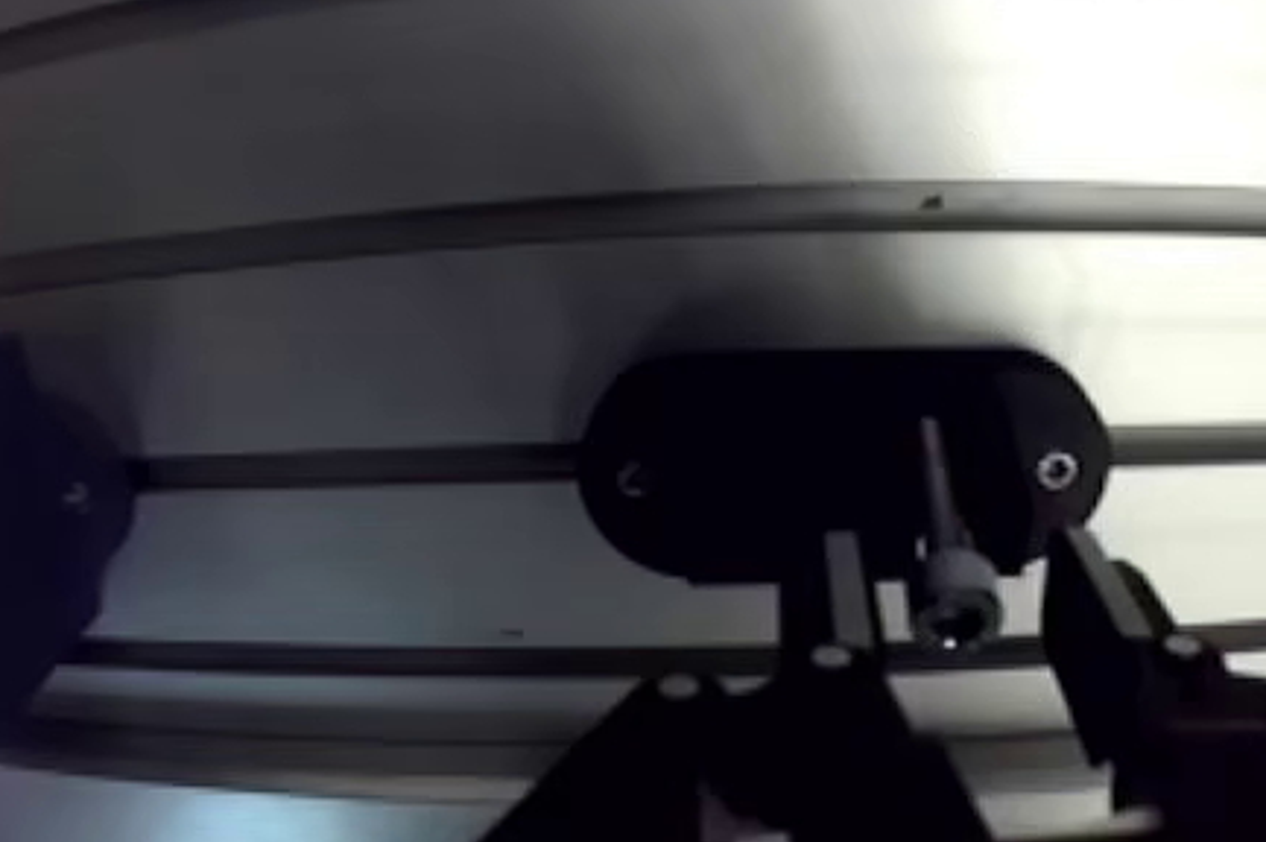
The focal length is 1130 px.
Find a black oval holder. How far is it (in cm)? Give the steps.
Position in the image: (752, 463)
Edges: (577, 470), (1112, 460)
Span in the image = sqrt((1112 - 577)^2 + (470 - 460)^2) = 535 px
Real span: about 10.5 cm
Depth = focal length * real span / span in the image = 1130 * 10.5 / 535 = 22.2 cm
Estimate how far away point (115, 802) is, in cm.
25.9
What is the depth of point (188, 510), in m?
0.23
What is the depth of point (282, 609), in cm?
24.3
